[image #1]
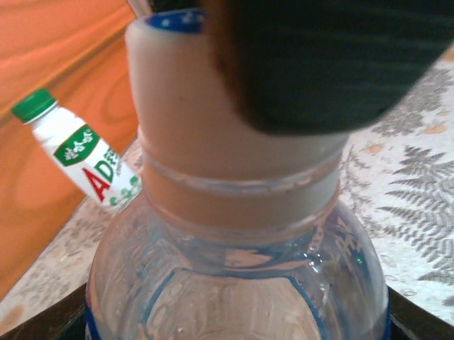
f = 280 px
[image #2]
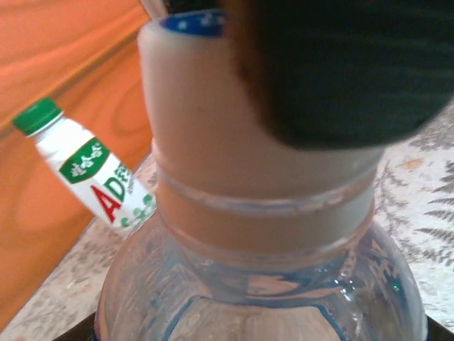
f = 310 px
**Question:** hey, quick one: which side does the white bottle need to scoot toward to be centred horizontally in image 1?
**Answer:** right

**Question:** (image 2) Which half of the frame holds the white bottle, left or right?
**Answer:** left

